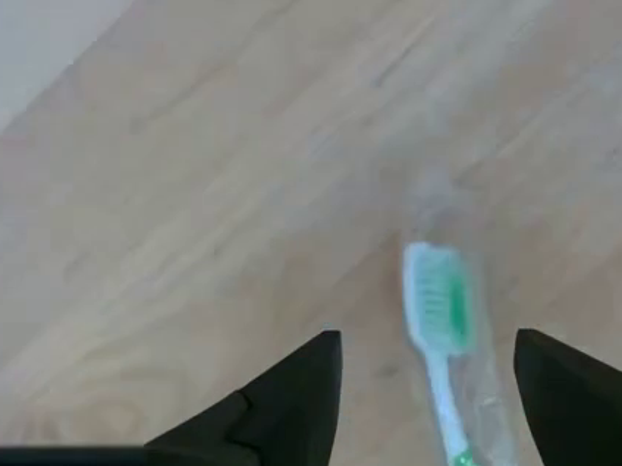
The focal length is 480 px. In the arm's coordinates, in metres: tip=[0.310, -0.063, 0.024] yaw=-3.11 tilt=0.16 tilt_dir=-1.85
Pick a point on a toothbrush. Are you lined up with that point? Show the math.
Toothbrush: pixel (439, 307)
Spot straight below the gripper: (410, 302)
Error right in the image ≈ 0.009 m
Error up in the image ≈ -0.002 m
Image right, in the arm's axes = (cos(yaw), sin(yaw)) = (cos(-3.11), sin(-3.11)) = (-1.000, -0.032)
Image up, in the arm's axes = (-sin(yaw), cos(yaw)) = (0.032, -1.000)
Move = error right × image right + error up × image up = 0.009 × (-1.000, -0.032) + (-0.002) × (0.032, -1.000) = (-0.009, 0.002) m
Target = tip + move = (0.310, -0.063) + (-0.009, 0.002) = (0.301, -0.061) m
Length of the move = √((-0.009)² + 0.002²) = 0.009 m
Lined up (within 0.02 m)? 0.009 < 0.02, so yes
